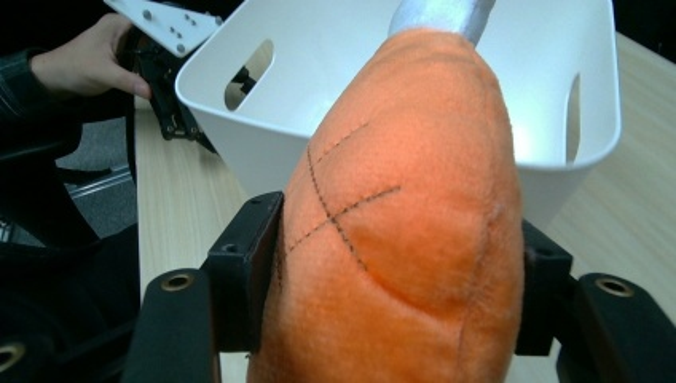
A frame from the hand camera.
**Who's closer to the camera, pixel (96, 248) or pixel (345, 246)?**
pixel (345, 246)

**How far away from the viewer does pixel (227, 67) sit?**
about 26.9 cm

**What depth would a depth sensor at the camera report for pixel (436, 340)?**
about 5.7 cm

